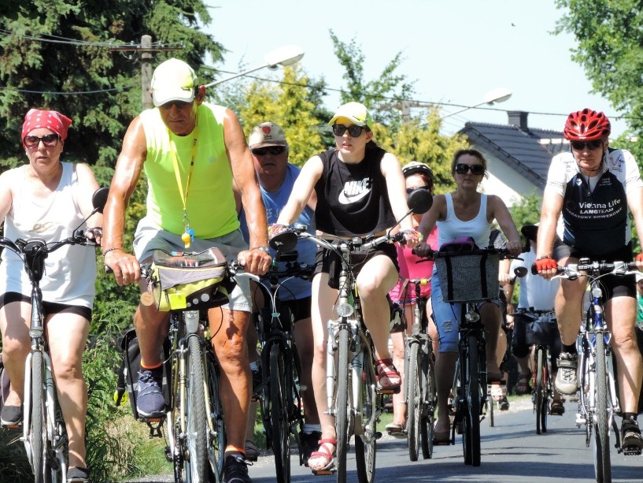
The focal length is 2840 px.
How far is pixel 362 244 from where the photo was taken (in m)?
16.3

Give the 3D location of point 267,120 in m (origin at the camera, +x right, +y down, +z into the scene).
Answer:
(-1.24, -2.77, 64.81)

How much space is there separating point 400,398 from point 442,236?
1.43m

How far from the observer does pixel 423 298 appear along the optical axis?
23861mm

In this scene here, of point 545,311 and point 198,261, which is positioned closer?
point 198,261

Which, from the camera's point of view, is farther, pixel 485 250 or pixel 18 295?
pixel 485 250

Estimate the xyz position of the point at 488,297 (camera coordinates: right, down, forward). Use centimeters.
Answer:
(124, 41, 2103)

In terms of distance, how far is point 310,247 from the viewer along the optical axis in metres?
19.6

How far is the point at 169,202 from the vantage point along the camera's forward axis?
48.3 feet

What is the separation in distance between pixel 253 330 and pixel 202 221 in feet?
12.4

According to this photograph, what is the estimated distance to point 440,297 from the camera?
21595 millimetres

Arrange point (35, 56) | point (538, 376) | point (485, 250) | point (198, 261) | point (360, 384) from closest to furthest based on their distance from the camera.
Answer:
point (198, 261) < point (360, 384) < point (485, 250) < point (538, 376) < point (35, 56)

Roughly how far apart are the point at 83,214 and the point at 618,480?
4214mm

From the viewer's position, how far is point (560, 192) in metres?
17.2

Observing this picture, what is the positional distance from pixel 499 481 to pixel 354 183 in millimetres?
2302

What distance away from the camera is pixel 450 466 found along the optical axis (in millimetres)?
20877

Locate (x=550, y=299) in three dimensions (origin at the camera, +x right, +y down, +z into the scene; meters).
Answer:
(2.33, 0.58, 28.85)

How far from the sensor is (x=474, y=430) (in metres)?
20.4

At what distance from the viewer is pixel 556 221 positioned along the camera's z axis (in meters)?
17.0

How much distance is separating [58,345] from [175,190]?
5.31 feet

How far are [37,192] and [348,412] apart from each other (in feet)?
7.21

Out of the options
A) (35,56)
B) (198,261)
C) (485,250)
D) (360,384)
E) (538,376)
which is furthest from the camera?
(35,56)
